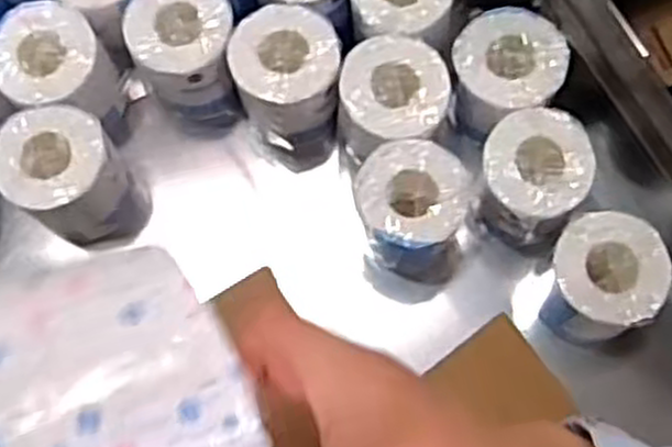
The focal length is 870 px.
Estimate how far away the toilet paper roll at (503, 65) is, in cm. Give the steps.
Endpoints: (483, 12), (483, 136)
True span ≈ 11.5 cm
Span in the image = 136 − 12 = 124 px
Distance = focal length × true span ÷ span in the image = 870 × 11.5 ÷ 124 = 80.7 cm
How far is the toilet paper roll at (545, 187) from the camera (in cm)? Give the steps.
Endpoints: (538, 107), (538, 247)
True span ≈ 12.6 cm
Span in the image = 247 − 107 = 140 px
Distance = focal length × true span ÷ span in the image = 870 × 12.6 ÷ 140 = 78.3 cm
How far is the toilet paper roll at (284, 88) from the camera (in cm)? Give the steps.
Endpoints: (294, 6), (294, 170)
True span ≈ 15.5 cm
Span in the image = 170 − 6 = 164 px
Distance = focal length × true span ÷ span in the image = 870 × 15.5 ÷ 164 = 82.2 cm
